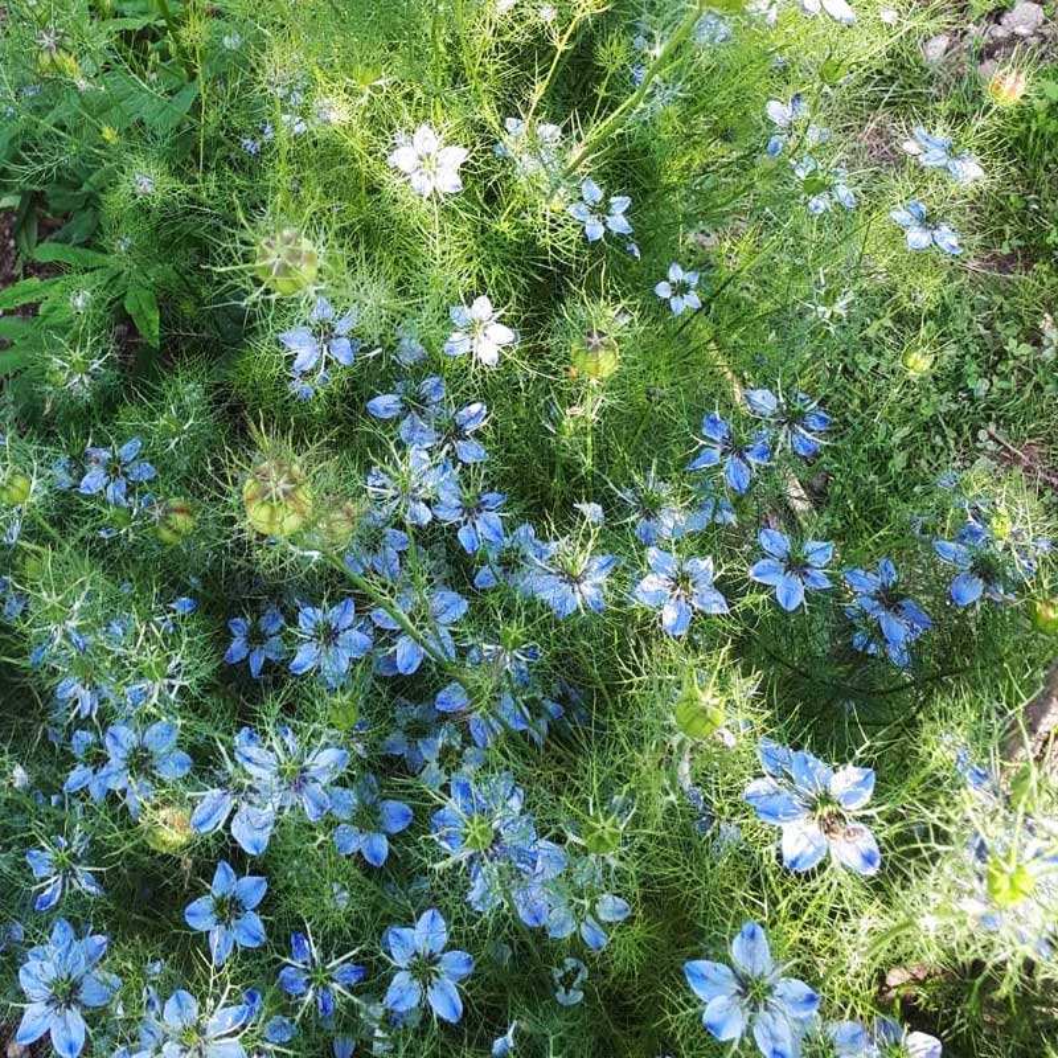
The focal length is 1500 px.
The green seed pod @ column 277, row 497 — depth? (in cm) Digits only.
46.5

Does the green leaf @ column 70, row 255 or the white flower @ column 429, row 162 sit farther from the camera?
green leaf

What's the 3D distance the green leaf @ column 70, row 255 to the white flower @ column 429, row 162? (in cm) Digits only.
23.4

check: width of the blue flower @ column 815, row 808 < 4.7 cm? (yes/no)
yes

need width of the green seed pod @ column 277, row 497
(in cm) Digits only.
2.1

